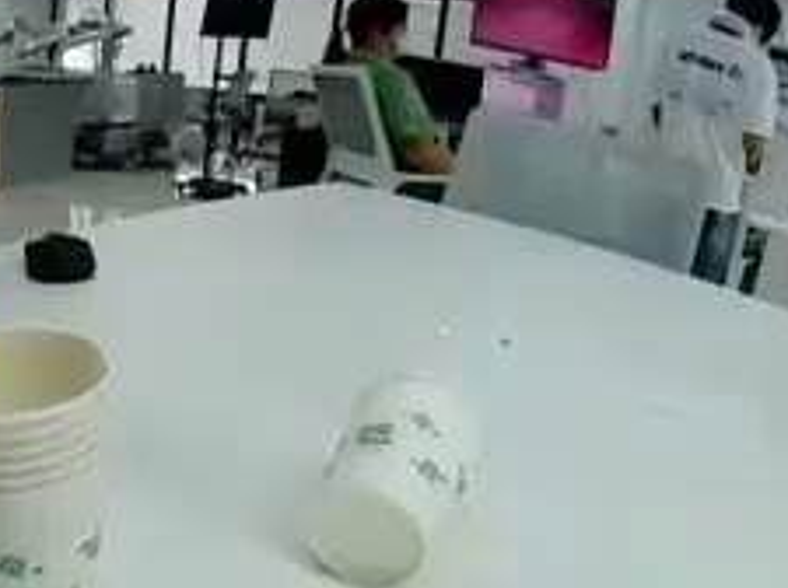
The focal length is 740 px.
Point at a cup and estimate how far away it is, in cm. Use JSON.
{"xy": [401, 470], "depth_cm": 30.8}
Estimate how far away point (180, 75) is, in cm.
512.5
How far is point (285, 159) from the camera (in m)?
4.177
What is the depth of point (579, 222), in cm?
113.2
